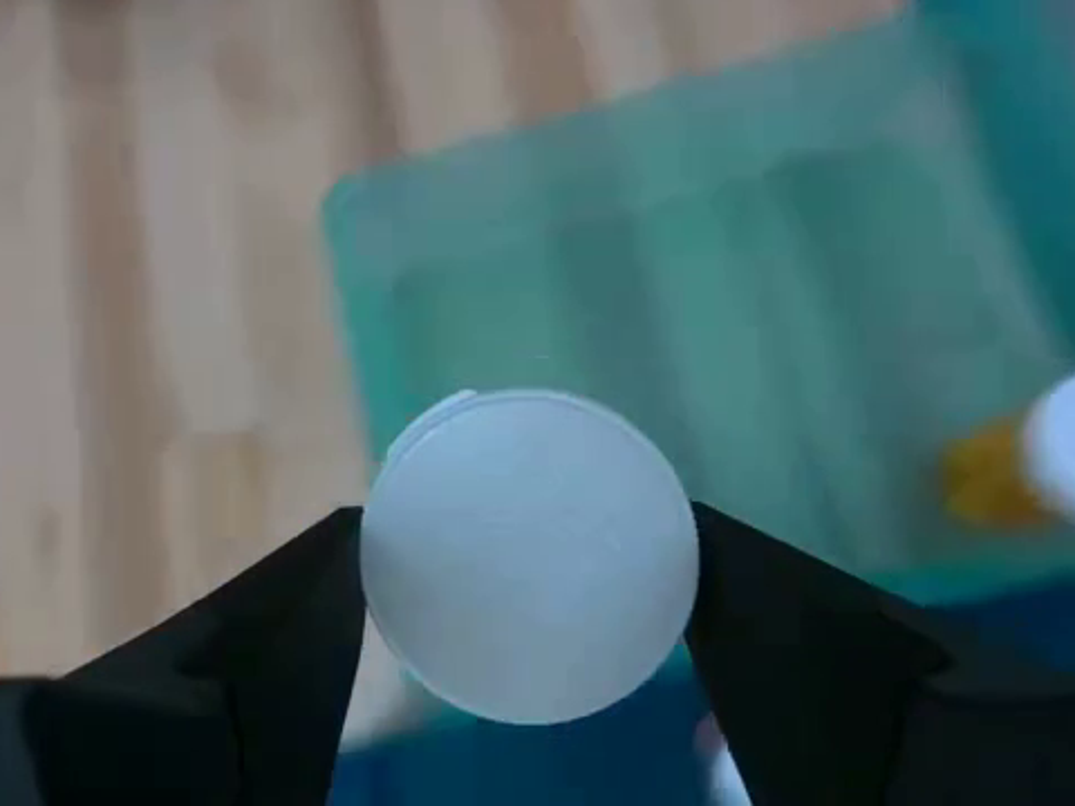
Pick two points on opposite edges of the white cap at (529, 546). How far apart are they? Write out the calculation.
Real span ≈ 4.3 cm
Edges: (529, 390), (529, 722)
Span in the image = 722 − 390 = 332 px
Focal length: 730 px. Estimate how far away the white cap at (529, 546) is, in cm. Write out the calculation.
Depth = focal length × real span / span in the image = 730 × 4.3 / 332 = 9.5 cm
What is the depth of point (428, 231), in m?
0.322
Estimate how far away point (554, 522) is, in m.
0.093
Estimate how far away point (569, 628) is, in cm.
9.3
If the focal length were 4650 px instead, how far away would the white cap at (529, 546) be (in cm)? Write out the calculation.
Depth = focal length × real span / span in the image = 4650 × 4.3 / 332 = 60.2 cm
